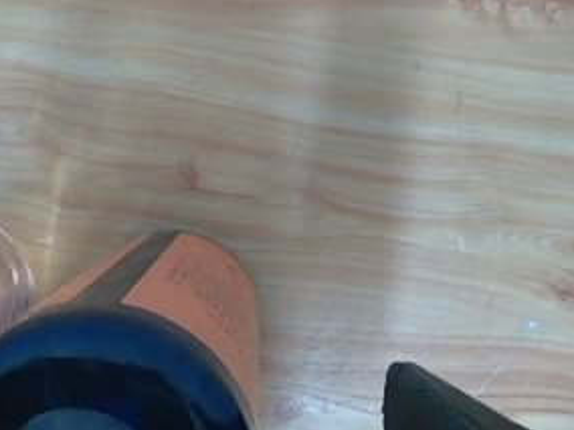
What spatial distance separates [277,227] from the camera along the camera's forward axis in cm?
25.3

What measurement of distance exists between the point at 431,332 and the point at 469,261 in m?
0.03

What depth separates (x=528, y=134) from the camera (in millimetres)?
253

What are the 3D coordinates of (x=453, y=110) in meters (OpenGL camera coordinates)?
(0.050, 0.032, -0.252)

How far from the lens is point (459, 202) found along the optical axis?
0.834 ft

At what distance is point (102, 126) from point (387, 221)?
95mm

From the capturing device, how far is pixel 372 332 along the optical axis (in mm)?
257

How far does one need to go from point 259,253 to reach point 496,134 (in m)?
0.08

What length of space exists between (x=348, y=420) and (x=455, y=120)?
0.334ft

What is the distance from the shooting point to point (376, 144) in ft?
0.83

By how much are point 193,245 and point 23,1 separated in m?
0.10

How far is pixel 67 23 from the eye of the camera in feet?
0.80

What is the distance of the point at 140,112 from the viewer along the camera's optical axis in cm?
24.8

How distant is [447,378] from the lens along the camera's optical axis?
259 mm

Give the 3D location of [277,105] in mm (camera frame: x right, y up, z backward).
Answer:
(-3, 34, -250)

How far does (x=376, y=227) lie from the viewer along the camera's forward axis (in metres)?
0.25

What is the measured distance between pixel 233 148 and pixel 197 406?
0.14 m

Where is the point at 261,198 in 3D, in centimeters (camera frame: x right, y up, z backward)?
(-0.9, 0.5, -25.2)
